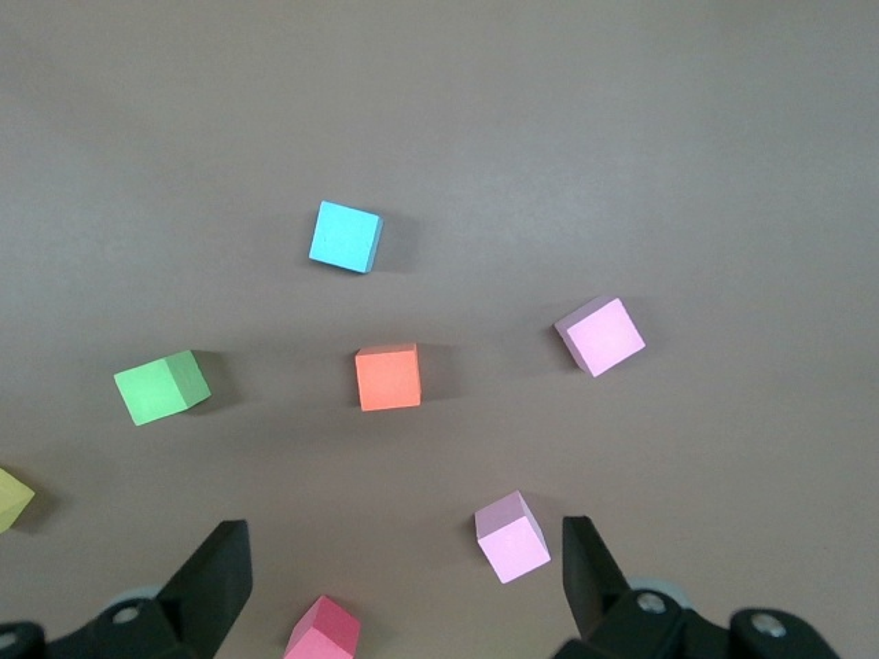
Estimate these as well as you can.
**If a cursor moved straight across the picture from left to right, would it pass the pink block at (512, 536) before the red block at (323, 632)?
(A) no (B) yes**
(A)

**From the camera's viewpoint, on which side of the pink block at (512, 536) is the red block at (323, 632) located: right or left?
(A) left (B) right**
(A)

